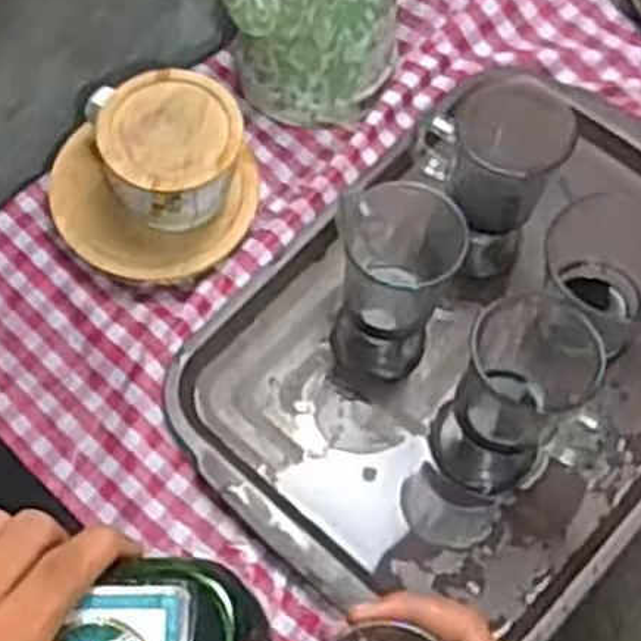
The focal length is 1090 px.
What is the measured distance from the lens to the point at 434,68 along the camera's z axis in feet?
2.99

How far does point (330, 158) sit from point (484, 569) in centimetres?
33.6

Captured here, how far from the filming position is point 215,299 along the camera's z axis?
0.81 metres

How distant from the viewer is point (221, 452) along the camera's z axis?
29.97 inches

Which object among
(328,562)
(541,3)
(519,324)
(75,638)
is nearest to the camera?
(75,638)

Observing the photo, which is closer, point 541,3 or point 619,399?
point 619,399

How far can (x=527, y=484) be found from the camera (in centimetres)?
78.2

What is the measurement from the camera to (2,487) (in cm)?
74.3

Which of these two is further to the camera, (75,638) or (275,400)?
(275,400)

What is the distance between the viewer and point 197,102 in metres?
0.77

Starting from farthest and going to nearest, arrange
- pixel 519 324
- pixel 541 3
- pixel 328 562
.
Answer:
pixel 541 3 > pixel 519 324 > pixel 328 562

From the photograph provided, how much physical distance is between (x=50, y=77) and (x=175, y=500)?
1.098ft

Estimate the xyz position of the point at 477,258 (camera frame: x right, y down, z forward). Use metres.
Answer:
(0.116, -0.048, 0.853)

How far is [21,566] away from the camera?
0.37m

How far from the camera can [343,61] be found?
0.84 meters

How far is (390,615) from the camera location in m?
0.41

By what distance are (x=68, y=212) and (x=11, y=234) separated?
0.06 meters

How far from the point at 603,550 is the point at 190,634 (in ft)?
1.42

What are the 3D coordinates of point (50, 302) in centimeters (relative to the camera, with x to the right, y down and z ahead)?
(-20.6, -1.4, 81.1)

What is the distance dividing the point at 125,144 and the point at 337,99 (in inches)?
7.91

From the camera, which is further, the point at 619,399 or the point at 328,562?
the point at 619,399

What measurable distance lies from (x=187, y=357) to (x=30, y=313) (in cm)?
13.0

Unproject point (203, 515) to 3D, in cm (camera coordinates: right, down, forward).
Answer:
(-8.1, 13.4, 74.7)
